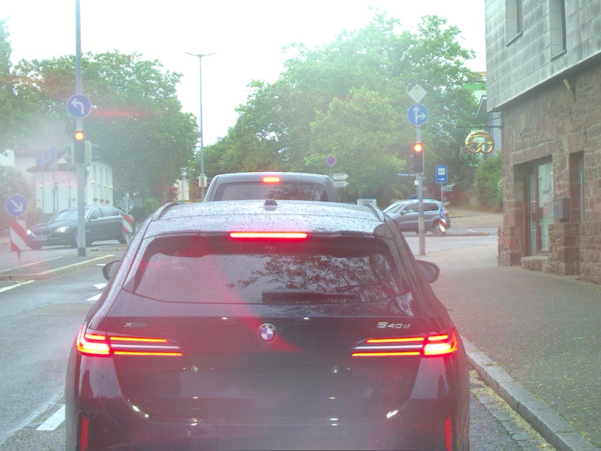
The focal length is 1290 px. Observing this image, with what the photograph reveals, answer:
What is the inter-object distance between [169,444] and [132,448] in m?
0.15

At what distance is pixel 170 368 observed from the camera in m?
5.29

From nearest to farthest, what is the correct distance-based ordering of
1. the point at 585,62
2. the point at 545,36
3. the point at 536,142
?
the point at 585,62 < the point at 545,36 < the point at 536,142

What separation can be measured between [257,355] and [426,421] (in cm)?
75

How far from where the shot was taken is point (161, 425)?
5311 mm

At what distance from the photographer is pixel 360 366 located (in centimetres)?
528

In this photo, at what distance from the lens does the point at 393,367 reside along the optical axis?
17.4 ft

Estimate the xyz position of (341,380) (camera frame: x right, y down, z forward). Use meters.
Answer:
(0.17, 0.63, 5.32)

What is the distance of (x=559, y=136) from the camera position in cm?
2270

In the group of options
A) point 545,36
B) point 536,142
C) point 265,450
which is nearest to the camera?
point 265,450

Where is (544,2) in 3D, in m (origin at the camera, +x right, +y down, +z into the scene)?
(4.31, -3.89, 22.60)

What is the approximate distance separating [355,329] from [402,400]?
0.35m

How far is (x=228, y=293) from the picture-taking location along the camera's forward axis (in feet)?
17.5

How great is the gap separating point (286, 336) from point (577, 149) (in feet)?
56.1

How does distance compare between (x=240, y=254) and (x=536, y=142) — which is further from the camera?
(x=536, y=142)

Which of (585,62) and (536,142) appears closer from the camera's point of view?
(585,62)

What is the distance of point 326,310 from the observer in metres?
5.34

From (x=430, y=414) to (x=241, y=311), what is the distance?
0.89 meters

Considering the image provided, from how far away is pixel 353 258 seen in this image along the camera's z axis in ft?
17.4

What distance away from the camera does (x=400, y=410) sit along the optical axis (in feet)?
17.4

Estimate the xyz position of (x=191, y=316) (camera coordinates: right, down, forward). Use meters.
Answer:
(-0.45, 0.37, 5.31)

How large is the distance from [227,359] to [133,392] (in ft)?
1.33

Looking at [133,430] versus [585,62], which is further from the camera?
[585,62]
